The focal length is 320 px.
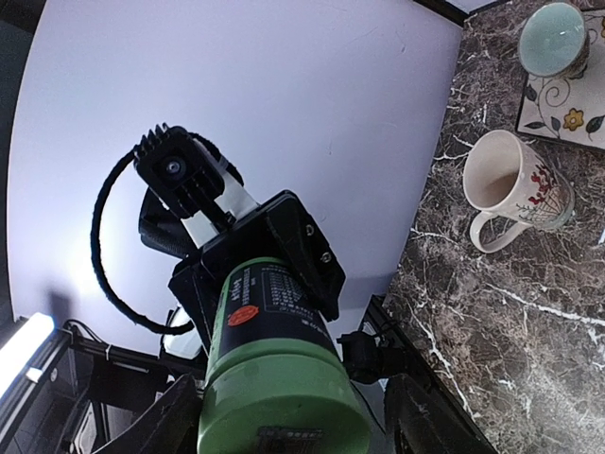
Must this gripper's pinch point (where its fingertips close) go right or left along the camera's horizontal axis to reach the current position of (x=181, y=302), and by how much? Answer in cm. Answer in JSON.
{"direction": "left", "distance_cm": 6.5}

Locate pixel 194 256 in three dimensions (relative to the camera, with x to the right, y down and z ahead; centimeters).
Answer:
(-6.6, 1.9, 20.8)

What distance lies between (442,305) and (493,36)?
527mm

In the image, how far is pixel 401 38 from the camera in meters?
0.61

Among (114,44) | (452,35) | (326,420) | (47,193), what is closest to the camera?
(326,420)

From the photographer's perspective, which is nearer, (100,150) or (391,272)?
(100,150)

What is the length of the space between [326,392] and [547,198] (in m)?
0.35

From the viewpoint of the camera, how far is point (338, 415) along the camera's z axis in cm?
7.0

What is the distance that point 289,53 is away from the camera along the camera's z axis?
58.8 centimetres

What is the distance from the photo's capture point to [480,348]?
0.41 meters

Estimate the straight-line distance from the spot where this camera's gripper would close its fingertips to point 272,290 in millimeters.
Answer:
44

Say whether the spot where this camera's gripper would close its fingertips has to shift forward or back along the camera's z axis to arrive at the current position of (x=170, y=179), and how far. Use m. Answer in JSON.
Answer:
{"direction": "forward", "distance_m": 0.076}

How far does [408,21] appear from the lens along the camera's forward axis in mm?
598

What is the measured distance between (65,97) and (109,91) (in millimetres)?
106

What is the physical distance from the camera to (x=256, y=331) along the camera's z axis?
0.10 meters

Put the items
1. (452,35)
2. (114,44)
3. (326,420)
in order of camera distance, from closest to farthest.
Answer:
(326,420) → (114,44) → (452,35)

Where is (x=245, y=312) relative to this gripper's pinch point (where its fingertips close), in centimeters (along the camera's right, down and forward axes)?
(-1.8, -2.2, 1.8)

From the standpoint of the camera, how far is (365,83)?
62.6 cm

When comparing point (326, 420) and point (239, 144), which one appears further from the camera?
point (239, 144)

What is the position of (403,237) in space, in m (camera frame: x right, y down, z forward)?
(0.260, 0.024, 0.740)

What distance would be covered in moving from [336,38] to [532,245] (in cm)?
53.4

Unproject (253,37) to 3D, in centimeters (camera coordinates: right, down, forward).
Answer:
(-8.0, -38.0, 56.7)

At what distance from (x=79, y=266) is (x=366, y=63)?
2.543 ft

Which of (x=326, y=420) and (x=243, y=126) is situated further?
(x=243, y=126)

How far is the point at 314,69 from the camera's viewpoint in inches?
23.81

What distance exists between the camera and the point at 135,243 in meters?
0.63

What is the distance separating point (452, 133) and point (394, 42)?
0.24 meters
